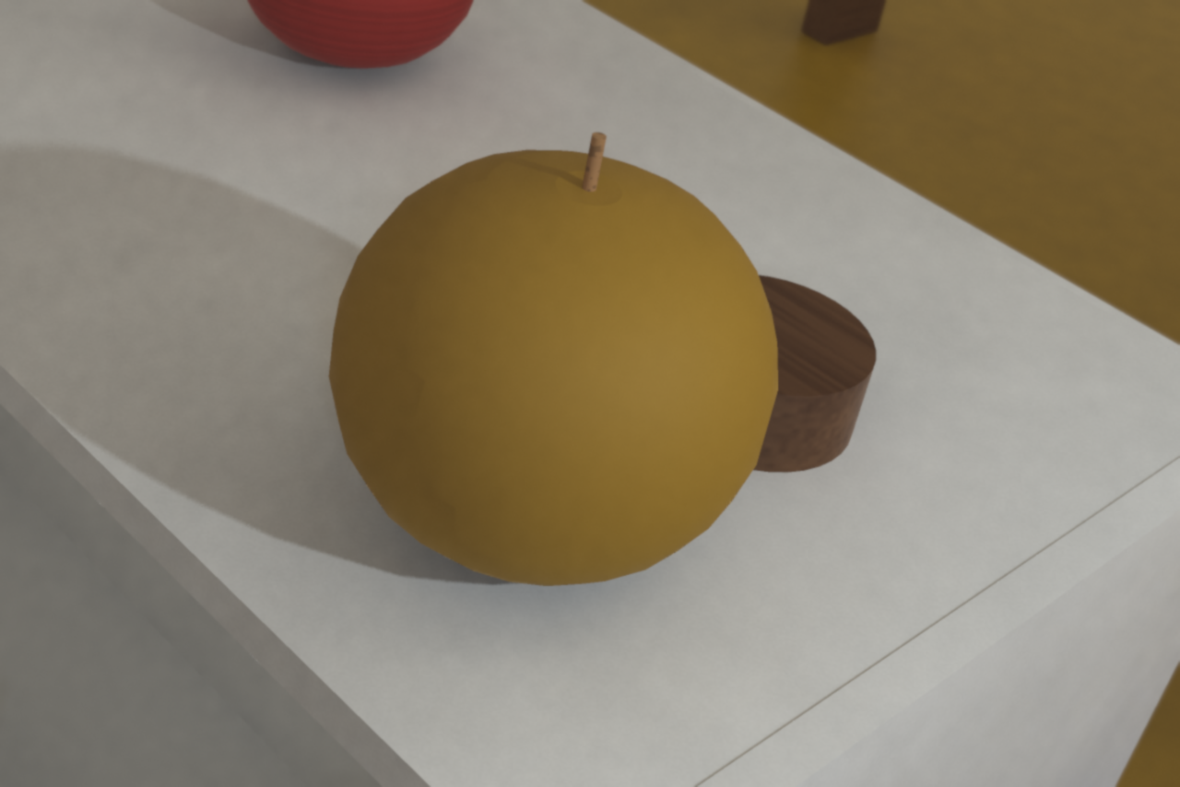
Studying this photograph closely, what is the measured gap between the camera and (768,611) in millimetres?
332

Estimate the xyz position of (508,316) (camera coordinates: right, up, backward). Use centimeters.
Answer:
(-1.3, 1.3, -28.1)

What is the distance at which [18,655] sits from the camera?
0.501 m

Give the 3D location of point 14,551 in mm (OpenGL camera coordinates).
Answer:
(-178, -49, -535)

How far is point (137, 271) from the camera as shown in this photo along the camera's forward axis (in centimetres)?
38.9

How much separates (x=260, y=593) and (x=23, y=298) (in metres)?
0.104

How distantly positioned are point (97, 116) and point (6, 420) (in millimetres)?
146

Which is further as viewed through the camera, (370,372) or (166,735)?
(166,735)

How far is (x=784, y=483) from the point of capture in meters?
0.366

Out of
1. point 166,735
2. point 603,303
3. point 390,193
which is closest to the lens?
point 603,303

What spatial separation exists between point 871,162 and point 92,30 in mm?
2306

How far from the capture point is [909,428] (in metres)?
0.391

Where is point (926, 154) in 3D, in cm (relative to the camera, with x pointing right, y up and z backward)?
(53.7, 38.2, -275.7)

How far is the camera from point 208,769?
18.86 inches

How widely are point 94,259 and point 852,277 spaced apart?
0.611 ft

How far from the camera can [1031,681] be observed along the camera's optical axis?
370mm

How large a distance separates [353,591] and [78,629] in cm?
22.6

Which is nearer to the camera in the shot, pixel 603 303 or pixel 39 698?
pixel 603 303

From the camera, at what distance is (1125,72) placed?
10.435 feet

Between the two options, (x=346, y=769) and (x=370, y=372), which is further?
(x=346, y=769)

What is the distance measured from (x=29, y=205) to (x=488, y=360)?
0.566 ft

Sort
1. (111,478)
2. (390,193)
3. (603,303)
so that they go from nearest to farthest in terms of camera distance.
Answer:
(603,303) < (111,478) < (390,193)

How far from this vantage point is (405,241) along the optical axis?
29.6 cm
